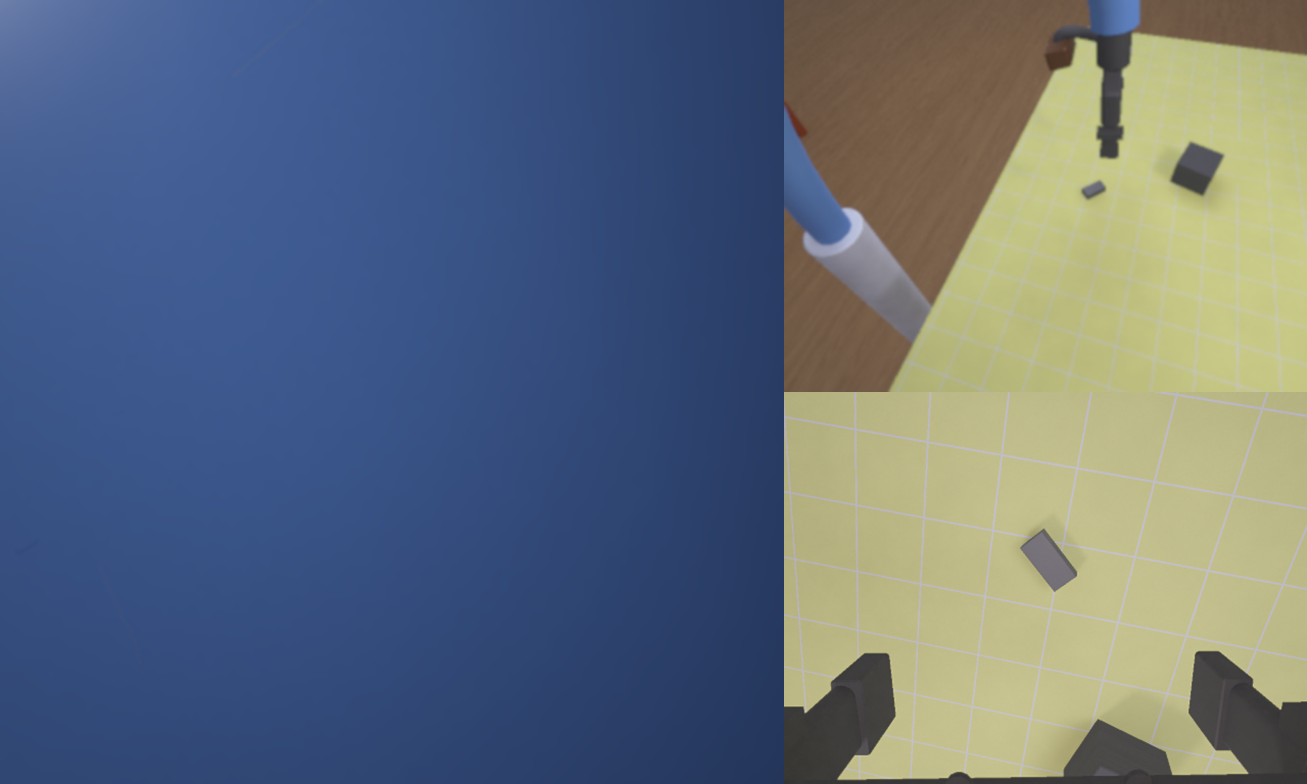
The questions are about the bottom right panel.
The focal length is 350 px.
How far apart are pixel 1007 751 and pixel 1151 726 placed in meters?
0.12

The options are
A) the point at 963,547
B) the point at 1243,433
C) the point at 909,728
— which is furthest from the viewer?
the point at 909,728

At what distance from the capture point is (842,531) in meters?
0.25

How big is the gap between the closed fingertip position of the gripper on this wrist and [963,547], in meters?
0.15

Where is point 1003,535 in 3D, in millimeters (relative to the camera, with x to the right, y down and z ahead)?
(-29, -36, 239)

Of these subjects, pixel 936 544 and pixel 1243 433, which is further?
pixel 936 544

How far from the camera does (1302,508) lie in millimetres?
214

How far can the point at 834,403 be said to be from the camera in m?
0.22

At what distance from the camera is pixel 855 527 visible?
0.816 ft

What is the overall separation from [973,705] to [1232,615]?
0.683 feet

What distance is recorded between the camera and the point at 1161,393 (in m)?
0.20

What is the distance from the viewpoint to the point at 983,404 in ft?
0.70

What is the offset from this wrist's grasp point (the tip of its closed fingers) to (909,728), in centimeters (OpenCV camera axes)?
(-11.7, 8.8, 18.0)

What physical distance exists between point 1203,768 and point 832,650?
0.32 m

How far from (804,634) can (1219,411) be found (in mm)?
338

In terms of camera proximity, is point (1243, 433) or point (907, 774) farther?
point (907, 774)

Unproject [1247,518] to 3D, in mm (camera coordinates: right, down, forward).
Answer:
(128, -44, 219)

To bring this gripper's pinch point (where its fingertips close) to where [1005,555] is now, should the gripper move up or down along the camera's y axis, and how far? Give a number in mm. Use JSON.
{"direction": "up", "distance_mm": 56}

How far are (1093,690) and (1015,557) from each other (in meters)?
0.12

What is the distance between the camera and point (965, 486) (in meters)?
0.23

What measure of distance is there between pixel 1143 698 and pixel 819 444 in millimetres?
293

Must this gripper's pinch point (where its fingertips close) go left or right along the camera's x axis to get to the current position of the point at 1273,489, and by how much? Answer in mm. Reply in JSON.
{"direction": "right", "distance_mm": 140}

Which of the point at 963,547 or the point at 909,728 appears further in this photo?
the point at 909,728

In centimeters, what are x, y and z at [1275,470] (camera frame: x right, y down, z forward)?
(13.9, -7.0, 20.9)

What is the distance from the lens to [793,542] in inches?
10.15

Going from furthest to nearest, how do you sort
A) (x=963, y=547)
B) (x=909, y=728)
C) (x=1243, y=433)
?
1. (x=909, y=728)
2. (x=963, y=547)
3. (x=1243, y=433)

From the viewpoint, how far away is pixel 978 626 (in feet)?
0.86
